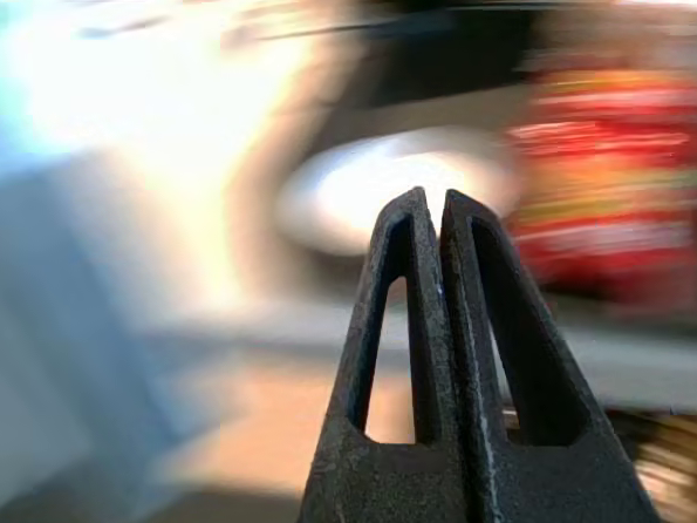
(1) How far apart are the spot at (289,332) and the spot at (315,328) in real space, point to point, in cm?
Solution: About 1.5cm.
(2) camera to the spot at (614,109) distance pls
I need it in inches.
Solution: Close to 17.8in.
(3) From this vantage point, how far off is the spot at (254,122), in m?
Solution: Roughly 0.600m.
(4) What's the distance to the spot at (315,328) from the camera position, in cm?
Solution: About 44.4cm from the camera.
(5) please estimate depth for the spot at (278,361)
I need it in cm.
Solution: Roughly 44.6cm.
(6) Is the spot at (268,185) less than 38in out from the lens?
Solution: yes
